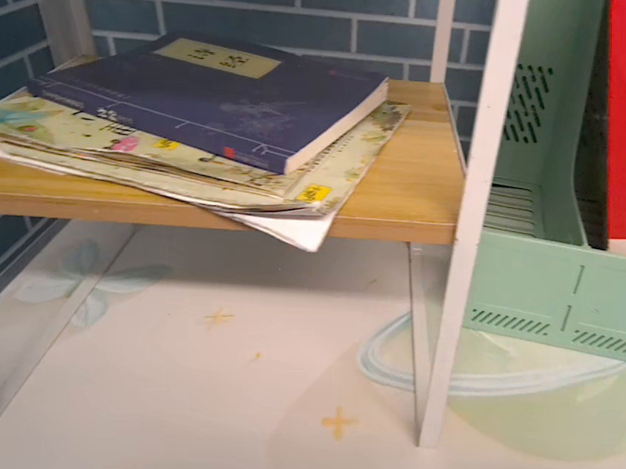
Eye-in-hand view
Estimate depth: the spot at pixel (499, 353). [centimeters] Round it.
Its depth is about 37 cm.
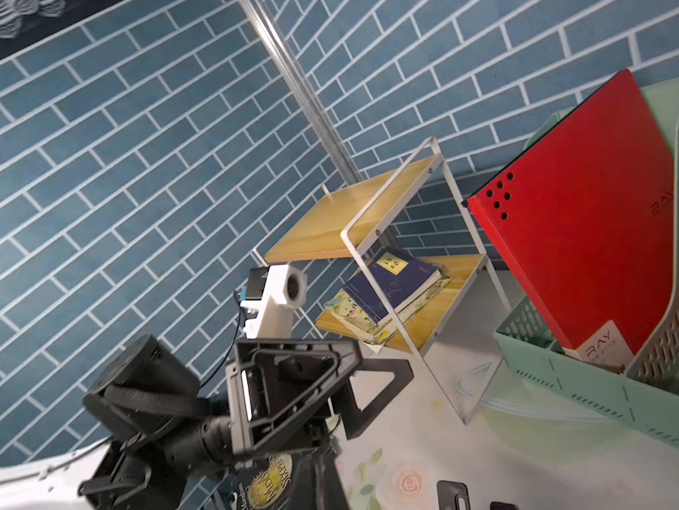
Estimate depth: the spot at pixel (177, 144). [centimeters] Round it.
Its depth is about 67 cm.
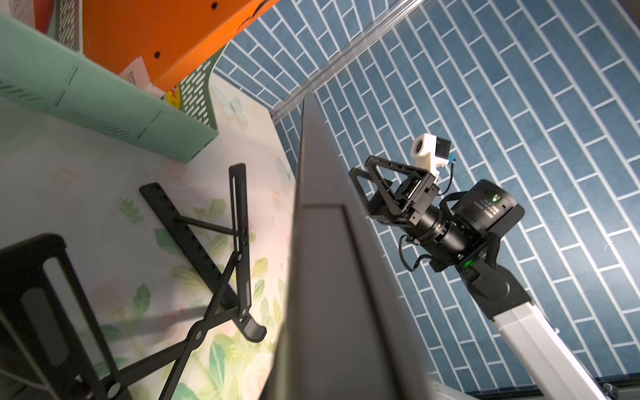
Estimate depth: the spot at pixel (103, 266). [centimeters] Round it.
Its depth is about 24 cm.
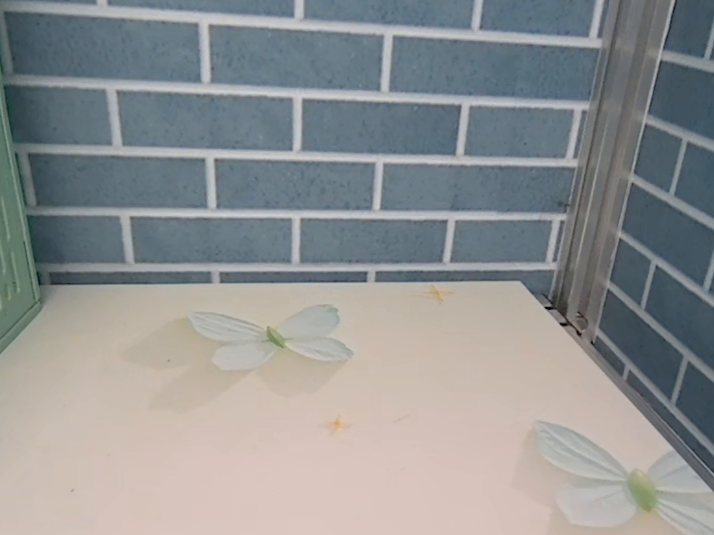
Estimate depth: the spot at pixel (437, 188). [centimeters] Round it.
Its depth is about 55 cm.
